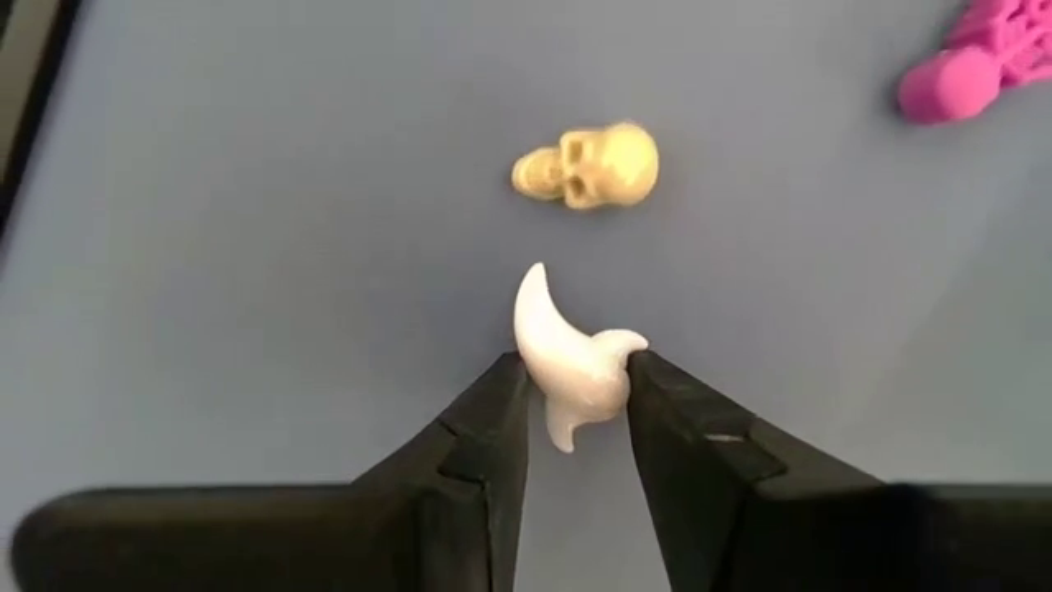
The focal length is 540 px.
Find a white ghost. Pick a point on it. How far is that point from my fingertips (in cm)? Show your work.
Where the fingertips would meet: pixel (573, 386), depth ≈ 10.9 cm
White ghost: pixel (564, 349), depth ≈ 10.4 cm
Forward = object depth − fingertip depth = 10.4 − 10.9 = -0.5 cm
Right of the fingertips ≈ -0.2 cm
Down from the fingertips ≈ -0.8 cm
Distance = √(forward² + right² + down²) = √((-0.5)² + (-0.2)² + (-0.8)²) = 1.0 cm
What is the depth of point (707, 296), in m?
0.108
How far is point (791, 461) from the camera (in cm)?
6.3
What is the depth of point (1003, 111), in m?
0.102
